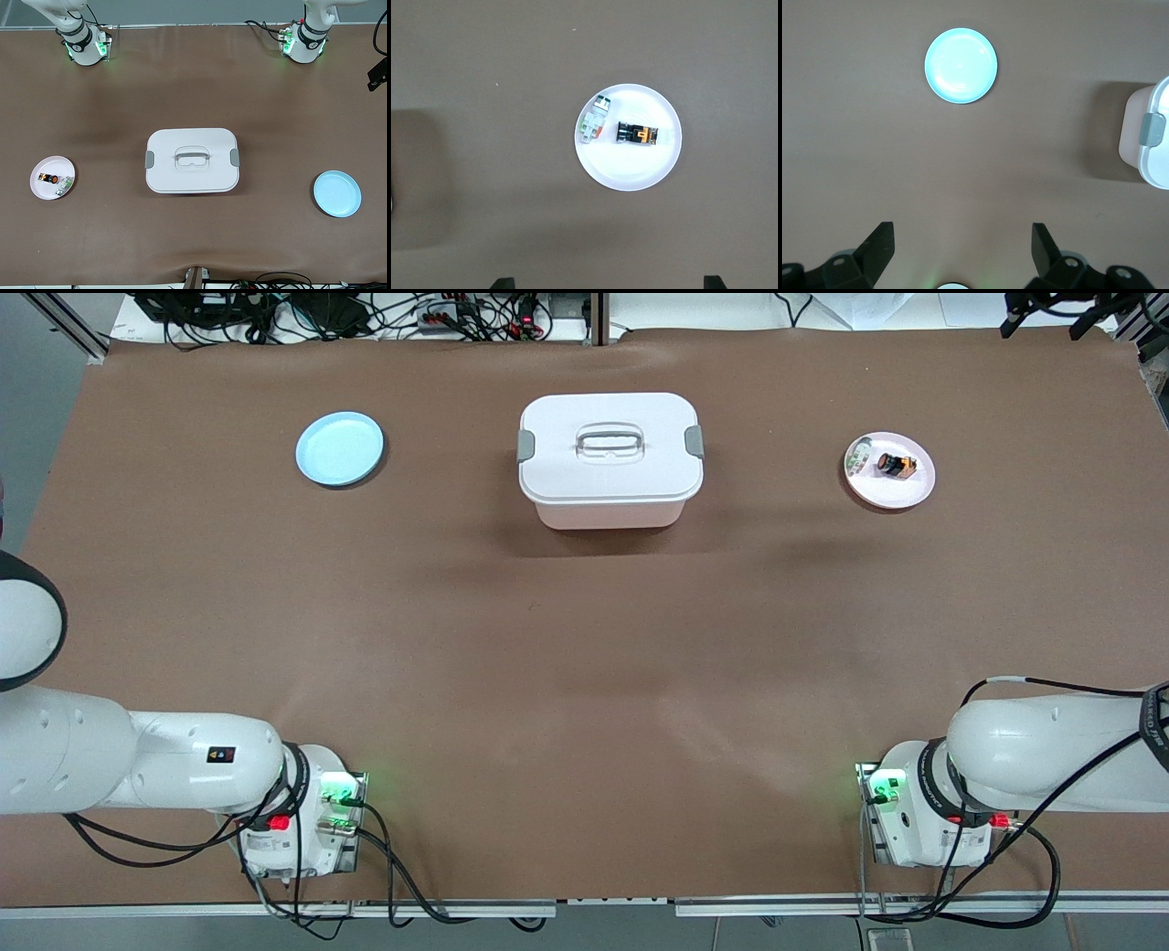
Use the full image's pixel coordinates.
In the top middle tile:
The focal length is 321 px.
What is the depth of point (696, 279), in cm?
58.4
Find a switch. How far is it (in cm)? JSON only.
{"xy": [637, 134], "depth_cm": 52.8}
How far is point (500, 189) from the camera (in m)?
0.580
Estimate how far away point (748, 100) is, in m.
0.556
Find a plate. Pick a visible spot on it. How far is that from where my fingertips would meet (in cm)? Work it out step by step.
Where the fingertips would meet: at (609, 282), depth: about 16.4 cm
Plate: at (626, 174), depth: about 57.0 cm
Ahead = object depth - fingertip depth = 57.0 - 16.4 = 40.6 cm
Right of the fingertips: about 0.4 cm
Down from the fingertips: about -4.5 cm
Total distance = sqrt(ahead^2 + right^2 + down^2) = sqrt(40.6^2 + 0.4^2 + (-4.5)^2) = 40.9 cm
